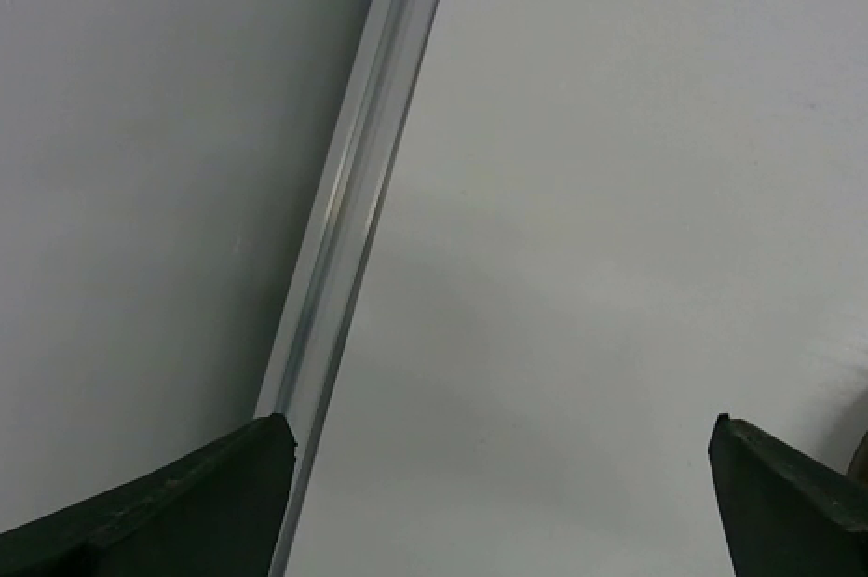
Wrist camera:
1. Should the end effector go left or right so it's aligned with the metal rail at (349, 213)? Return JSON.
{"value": "left"}
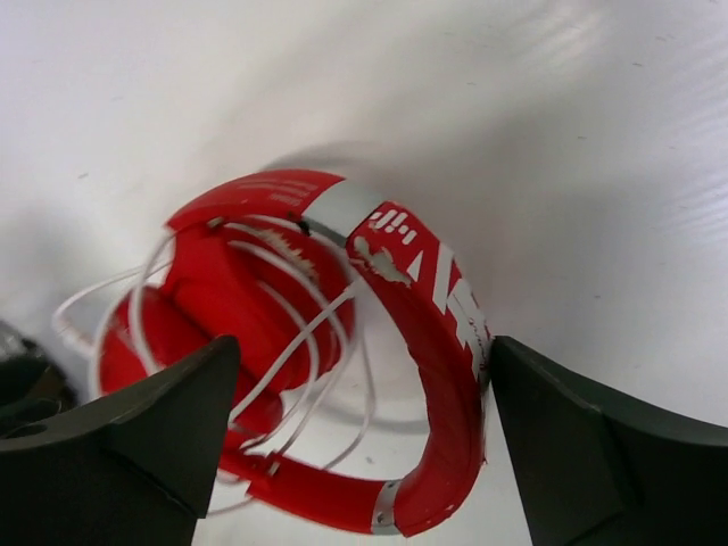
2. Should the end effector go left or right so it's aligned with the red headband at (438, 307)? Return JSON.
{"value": "right"}
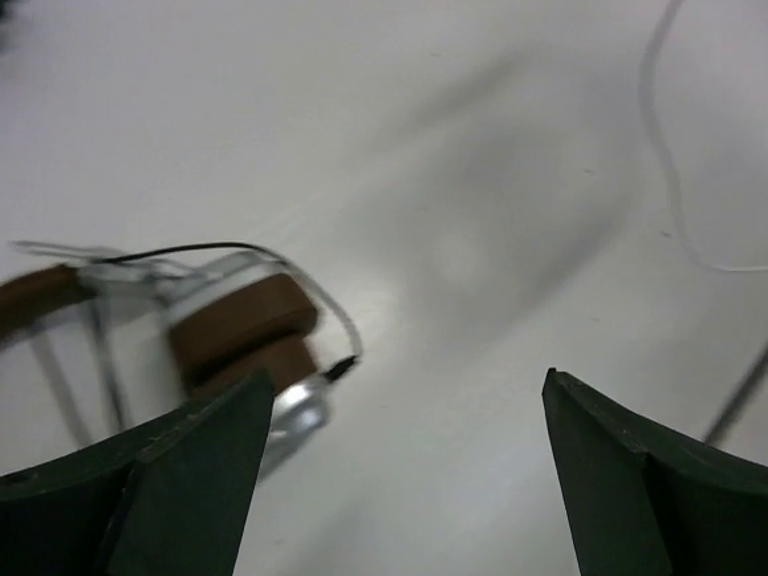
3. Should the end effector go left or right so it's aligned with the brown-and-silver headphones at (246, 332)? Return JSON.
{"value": "left"}
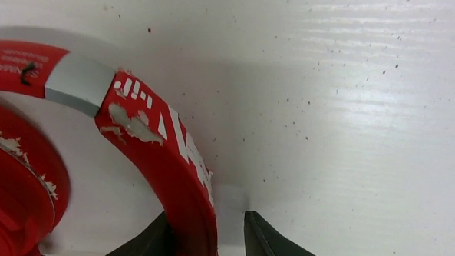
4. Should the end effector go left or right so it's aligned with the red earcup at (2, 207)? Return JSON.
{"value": "left"}
